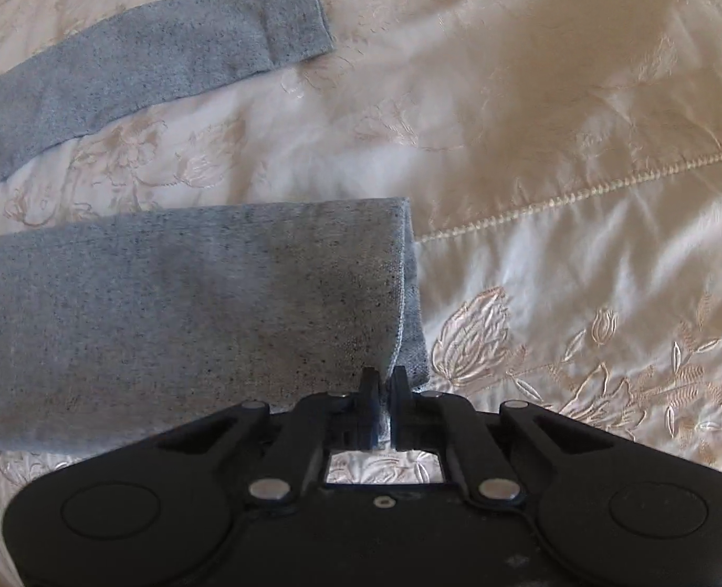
measured depth of the cream embroidered bedspread @ (559,110):
0.20 meters
lens-to-point at (89,436) distance:
0.17 meters
the point at (714,195) or the point at (527,9) farther away:
The point at (527,9)
the point at (214,76) z-depth:
0.23 meters
depth reading for the point at (452,58):
0.22 meters
distance between the point at (89,436) and the cream embroidered bedspread @ (559,110):
0.33 meters
